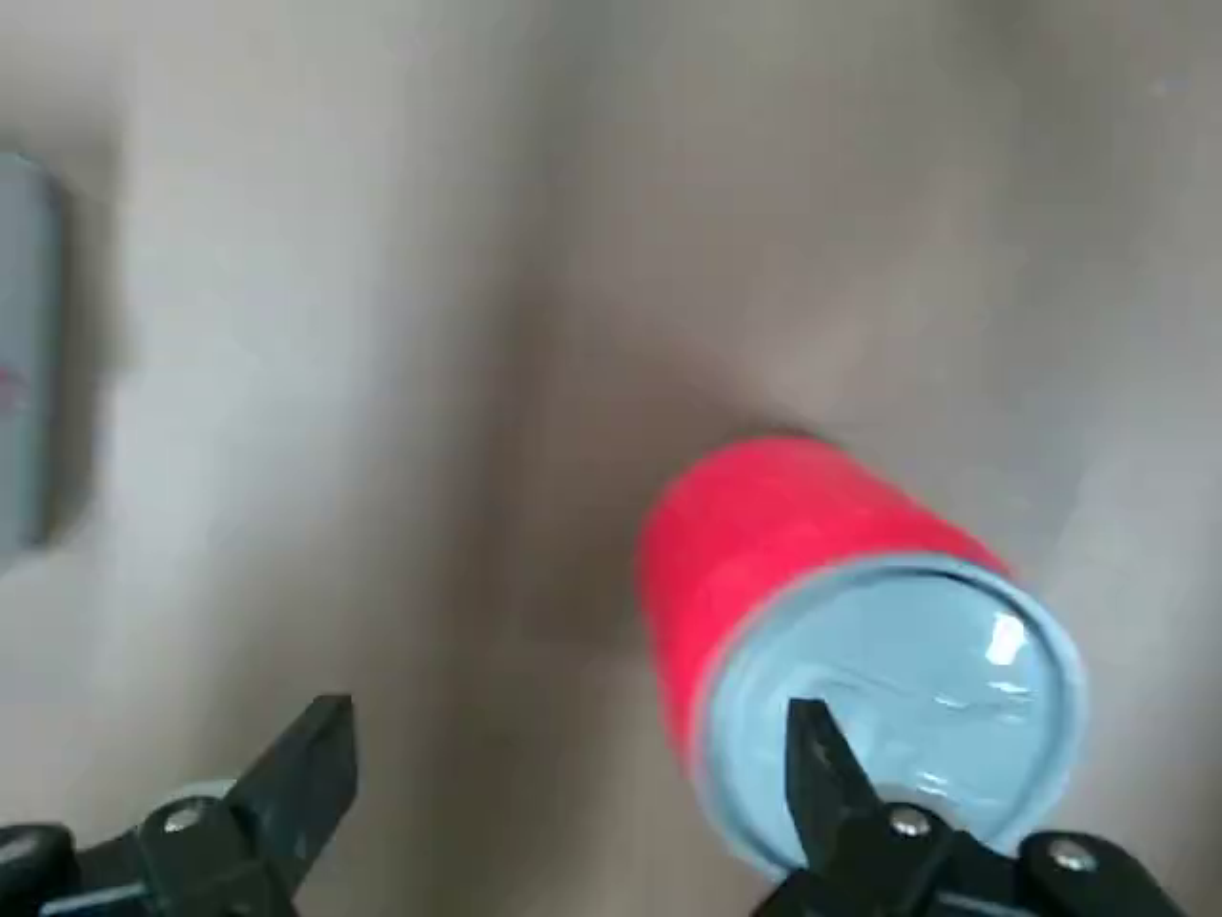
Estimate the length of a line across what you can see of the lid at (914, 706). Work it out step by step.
Physical size ≈ 16.1 cm
Endpoints: (705, 725), (1084, 691)
Size in pixels = √((1084 − 705)² + (725 − 691)²) = 381 px
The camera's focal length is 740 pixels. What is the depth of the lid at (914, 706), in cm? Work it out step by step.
Distance = focal length × physical size / size in pixels = 740 × 16.1 / 381 = 31.3 cm
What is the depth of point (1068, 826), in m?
0.583
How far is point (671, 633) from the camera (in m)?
0.361
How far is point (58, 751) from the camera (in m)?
0.528
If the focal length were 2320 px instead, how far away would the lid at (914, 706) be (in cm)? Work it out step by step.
Distance = focal length × physical size / size in pixels = 2320 × 16.1 / 381 = 98.0 cm
